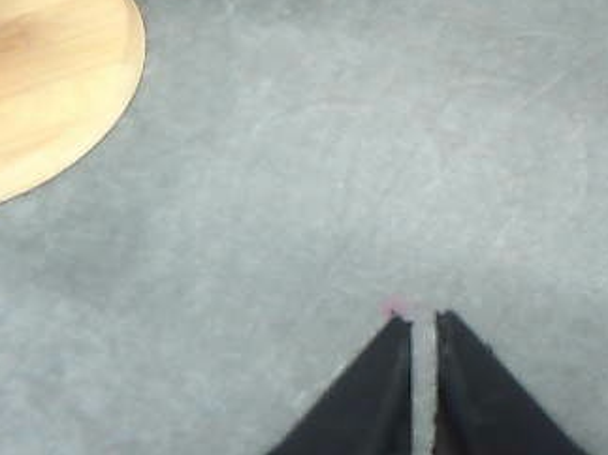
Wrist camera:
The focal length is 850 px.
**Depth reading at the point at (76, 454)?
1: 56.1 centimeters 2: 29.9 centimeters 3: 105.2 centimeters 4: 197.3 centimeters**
2

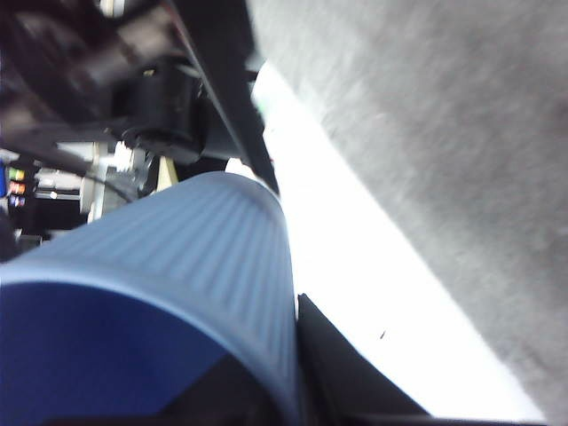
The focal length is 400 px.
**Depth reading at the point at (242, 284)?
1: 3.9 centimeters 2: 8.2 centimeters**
2

